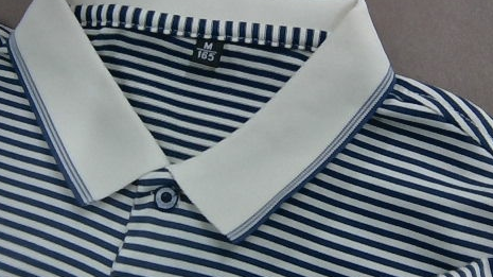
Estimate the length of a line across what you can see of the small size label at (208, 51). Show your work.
True size ≈ 1.4 cm
Edges: (194, 48), (221, 55)
Apparent size = √((221 - 194)² + (55 - 48)²) = 28 px
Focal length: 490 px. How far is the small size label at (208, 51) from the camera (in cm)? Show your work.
Distance from the camera = focal length × true size / apparent size = 490 × 1.4 / 28 = 24.5 cm
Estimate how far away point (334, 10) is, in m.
0.246
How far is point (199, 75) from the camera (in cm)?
24.8
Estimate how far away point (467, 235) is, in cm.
21.8
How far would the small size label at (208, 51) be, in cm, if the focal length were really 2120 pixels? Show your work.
Distance from the camera = focal length × true size / apparent size = 2120 × 1.4 / 28 = 106.0 cm
